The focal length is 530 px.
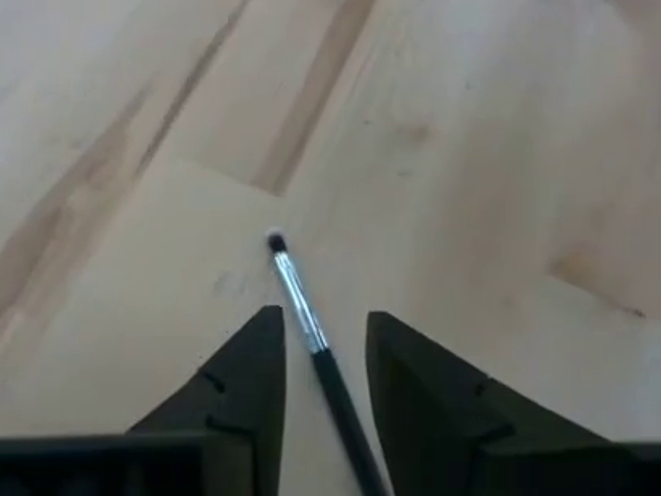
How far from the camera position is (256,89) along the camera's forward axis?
0.181 m

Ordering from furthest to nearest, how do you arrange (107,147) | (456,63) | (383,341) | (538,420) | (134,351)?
(456,63), (107,147), (134,351), (383,341), (538,420)

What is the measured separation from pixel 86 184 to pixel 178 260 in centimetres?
3.8

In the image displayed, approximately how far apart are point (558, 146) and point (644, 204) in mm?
36

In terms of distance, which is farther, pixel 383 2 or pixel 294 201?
pixel 383 2

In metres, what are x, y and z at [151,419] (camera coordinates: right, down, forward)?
(-0.022, 0.021, 0.062)

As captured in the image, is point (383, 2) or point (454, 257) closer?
point (454, 257)

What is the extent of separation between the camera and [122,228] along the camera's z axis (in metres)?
0.153

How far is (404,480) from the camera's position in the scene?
84 millimetres

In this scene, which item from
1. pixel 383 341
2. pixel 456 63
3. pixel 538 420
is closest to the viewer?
pixel 538 420

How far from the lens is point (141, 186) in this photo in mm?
159

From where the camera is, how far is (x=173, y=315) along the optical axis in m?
0.147

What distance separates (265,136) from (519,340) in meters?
0.103

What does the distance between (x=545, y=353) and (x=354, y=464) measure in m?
0.069

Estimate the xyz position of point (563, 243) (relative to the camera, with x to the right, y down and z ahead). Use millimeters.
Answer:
(77, -2, 182)

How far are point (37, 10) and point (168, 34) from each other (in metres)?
0.047

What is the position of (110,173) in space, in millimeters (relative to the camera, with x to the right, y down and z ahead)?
(-69, -23, 158)

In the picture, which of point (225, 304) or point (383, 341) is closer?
point (383, 341)

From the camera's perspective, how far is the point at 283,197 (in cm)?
16.7

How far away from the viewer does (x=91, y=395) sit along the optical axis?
13.5cm

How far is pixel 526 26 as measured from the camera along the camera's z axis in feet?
0.711

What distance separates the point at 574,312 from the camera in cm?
17.3

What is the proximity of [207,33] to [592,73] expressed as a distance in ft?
0.494
